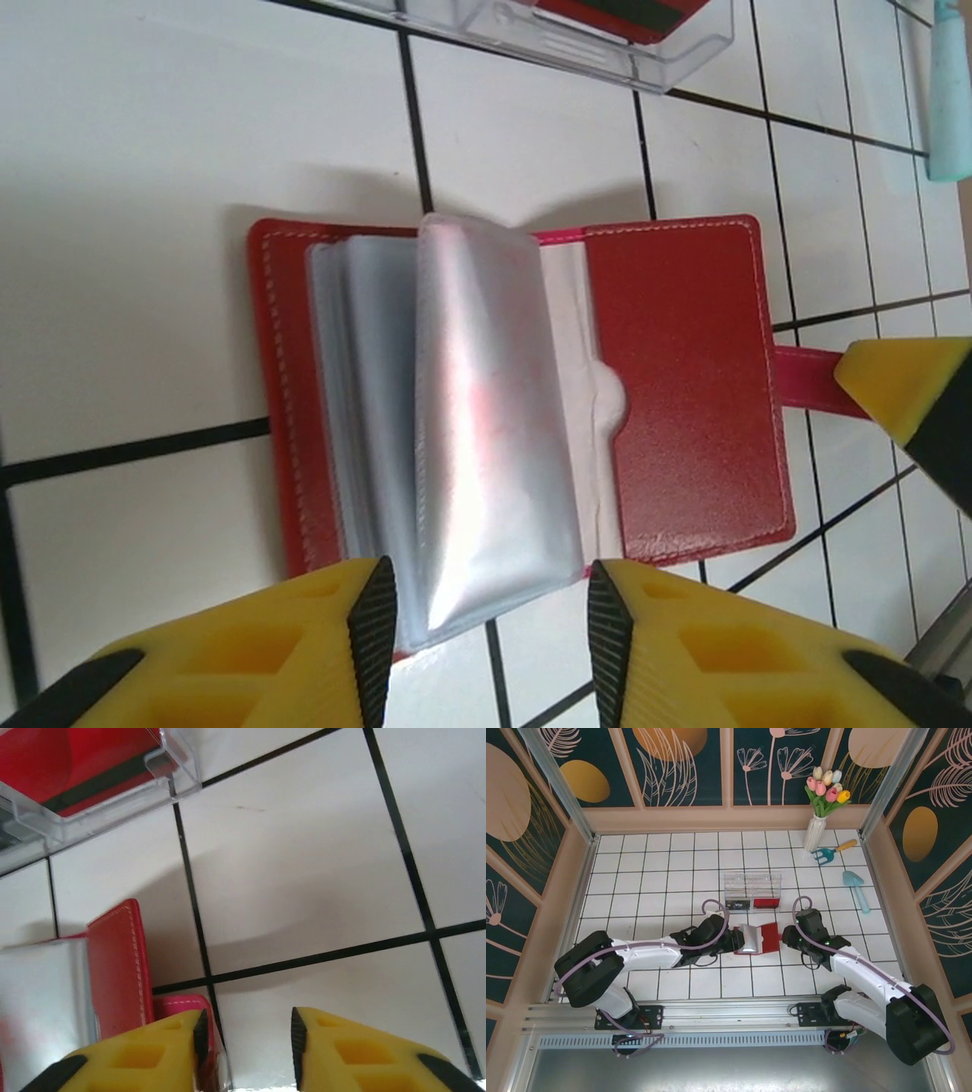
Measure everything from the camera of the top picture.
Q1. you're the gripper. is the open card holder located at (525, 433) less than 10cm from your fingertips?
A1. Yes

